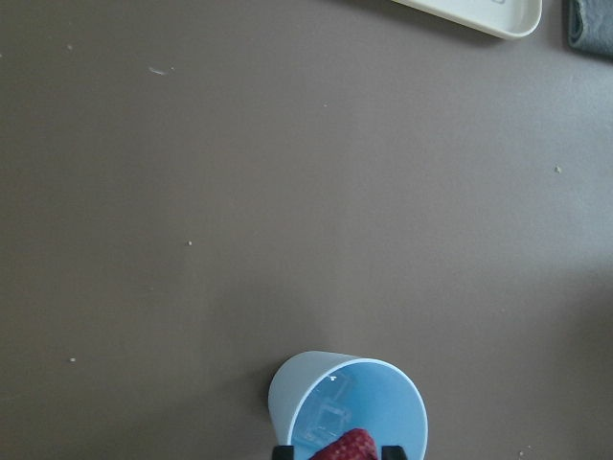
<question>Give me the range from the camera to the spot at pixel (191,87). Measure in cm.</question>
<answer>28.5 cm</answer>
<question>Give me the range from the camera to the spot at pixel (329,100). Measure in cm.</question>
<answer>31.5 cm</answer>
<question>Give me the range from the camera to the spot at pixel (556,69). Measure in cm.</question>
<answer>38.7 cm</answer>
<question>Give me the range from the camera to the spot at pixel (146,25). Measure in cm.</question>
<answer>27.9 cm</answer>
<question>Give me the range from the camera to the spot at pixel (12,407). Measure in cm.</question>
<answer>23.9 cm</answer>
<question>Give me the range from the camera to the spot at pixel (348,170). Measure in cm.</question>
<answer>31.5 cm</answer>
